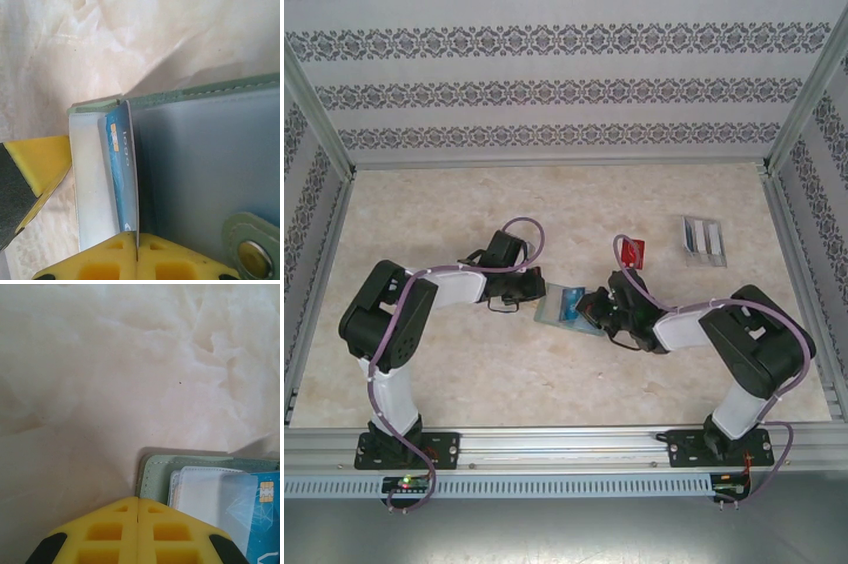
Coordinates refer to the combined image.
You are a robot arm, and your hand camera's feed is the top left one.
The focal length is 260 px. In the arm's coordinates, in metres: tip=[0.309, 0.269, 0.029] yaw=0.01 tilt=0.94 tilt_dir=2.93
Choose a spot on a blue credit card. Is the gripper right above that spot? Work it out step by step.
Blue credit card: at (122, 175)
Spot straight below the gripper: (170, 230)
Gap right in the image ≈ -0.021 m
Gap up in the image ≈ 0.018 m
Image right, in the arm's axes = (cos(yaw), sin(yaw)) = (cos(0.01), sin(0.01)) = (1.000, 0.010)
Image up, in the arm's axes = (-sin(yaw), cos(yaw)) = (-0.010, 1.000)
Move = gap right × image right + gap up × image up = -0.021 × (1.000, 0.010) + 0.018 × (-0.010, 1.000) = (-0.021, 0.018) m
Goal = tip + move = (0.309, 0.269) + (-0.021, 0.018) = (0.288, 0.287) m
Length of the move = √((-0.021)² + 0.018²) = 0.028 m
Lined up (within 0.02 m)? 0.028 ≥ 0.02, so no
